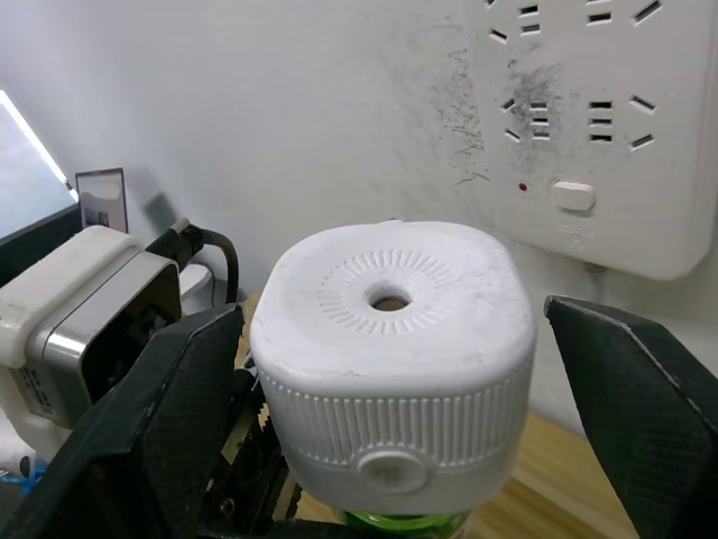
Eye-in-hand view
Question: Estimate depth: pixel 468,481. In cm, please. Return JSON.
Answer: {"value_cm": 8.4}

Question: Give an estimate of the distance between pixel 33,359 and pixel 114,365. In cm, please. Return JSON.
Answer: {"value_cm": 1.8}

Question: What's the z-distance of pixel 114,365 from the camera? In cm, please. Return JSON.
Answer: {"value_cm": 11.4}

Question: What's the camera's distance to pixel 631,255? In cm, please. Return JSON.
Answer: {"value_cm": 18.4}

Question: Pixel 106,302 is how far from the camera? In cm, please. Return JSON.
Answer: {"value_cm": 11.1}

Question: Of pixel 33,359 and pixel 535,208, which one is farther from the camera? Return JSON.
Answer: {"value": "pixel 535,208"}

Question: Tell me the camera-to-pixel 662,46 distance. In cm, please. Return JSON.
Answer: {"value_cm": 13.3}

